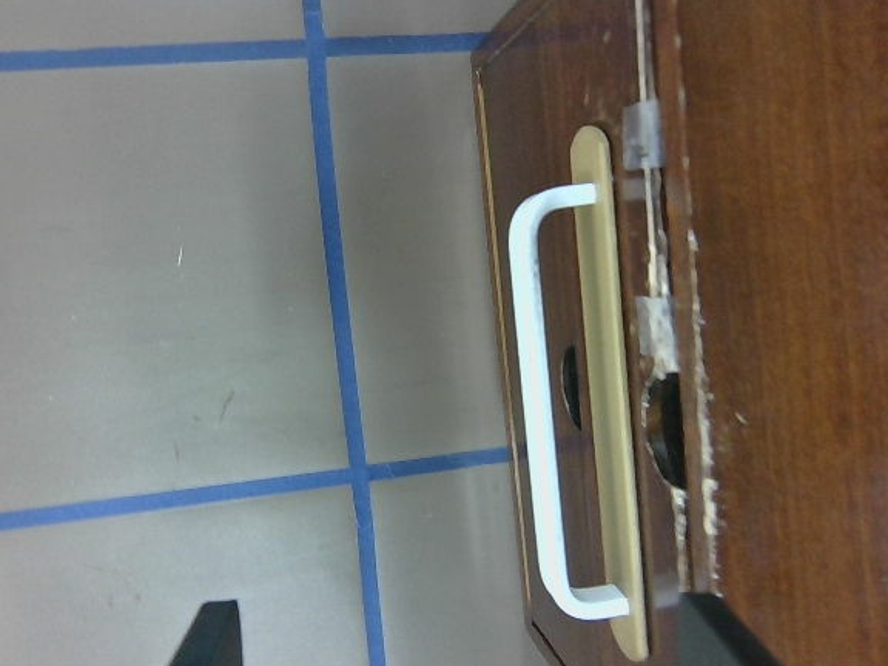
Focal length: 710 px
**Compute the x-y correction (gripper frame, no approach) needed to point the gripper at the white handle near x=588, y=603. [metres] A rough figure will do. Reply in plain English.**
Aligning the claw with the white handle near x=588, y=603 in the gripper's frame takes 0.06 metres to the right and 0.05 metres down.

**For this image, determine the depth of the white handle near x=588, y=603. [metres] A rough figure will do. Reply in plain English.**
From the lens, the white handle near x=588, y=603 is about 0.28 metres away.

